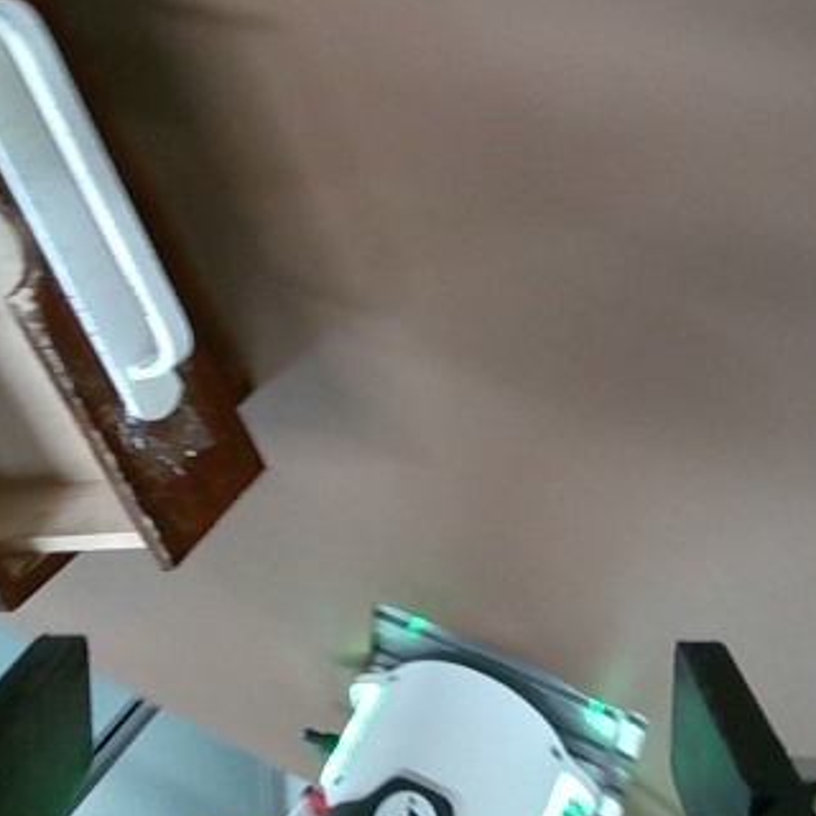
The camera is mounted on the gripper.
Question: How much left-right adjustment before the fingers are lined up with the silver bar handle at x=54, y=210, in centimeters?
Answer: Around 15.3 centimeters left.

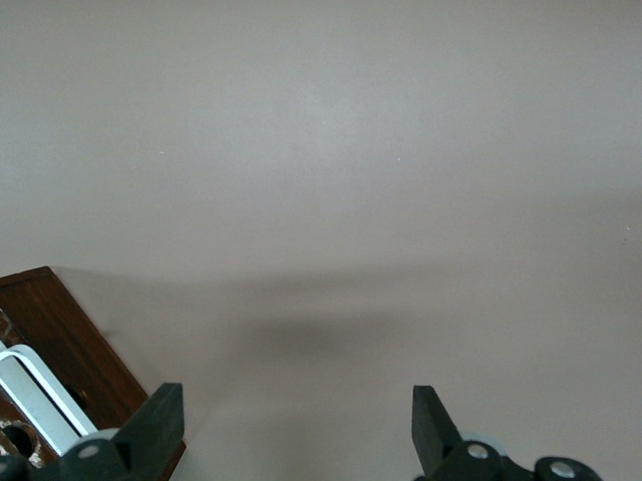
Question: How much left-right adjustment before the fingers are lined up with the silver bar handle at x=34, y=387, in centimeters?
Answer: Around 30.9 centimeters left.

